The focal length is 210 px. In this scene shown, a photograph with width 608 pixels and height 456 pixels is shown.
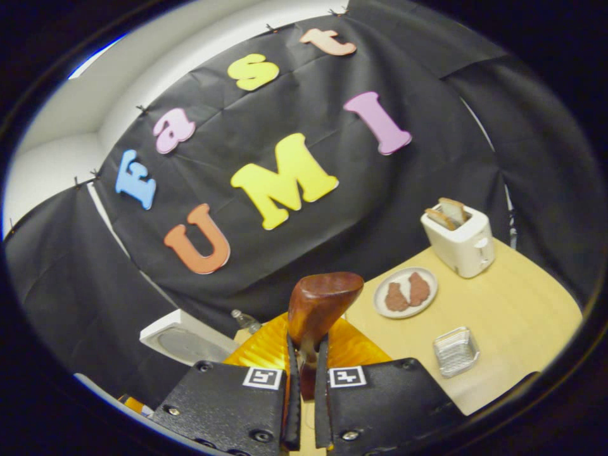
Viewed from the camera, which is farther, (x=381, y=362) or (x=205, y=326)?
(x=205, y=326)

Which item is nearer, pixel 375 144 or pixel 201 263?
pixel 375 144

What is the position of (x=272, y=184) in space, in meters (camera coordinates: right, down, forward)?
(-0.126, -0.195, 0.781)

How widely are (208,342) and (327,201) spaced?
26.12 inches

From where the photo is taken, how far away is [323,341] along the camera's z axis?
0.092 m

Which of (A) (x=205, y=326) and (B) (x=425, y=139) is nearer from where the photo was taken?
(A) (x=205, y=326)

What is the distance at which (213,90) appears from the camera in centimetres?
64.6

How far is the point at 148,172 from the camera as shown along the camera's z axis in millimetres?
719

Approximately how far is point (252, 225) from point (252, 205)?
0.312 ft

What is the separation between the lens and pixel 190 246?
804mm

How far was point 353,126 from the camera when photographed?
2.222 feet

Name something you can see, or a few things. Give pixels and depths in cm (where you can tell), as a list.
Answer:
- white toaster (459, 239): 37.2 cm
- small wire mesh chopstick holder (455, 351)

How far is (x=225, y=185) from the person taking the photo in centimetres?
78.4

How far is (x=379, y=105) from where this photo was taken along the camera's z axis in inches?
24.83

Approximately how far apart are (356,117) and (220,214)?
71.4cm

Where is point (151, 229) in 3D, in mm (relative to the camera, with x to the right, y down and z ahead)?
(-696, 3, 735)

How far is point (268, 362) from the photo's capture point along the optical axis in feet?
0.243

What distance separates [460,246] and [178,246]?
3.366 ft
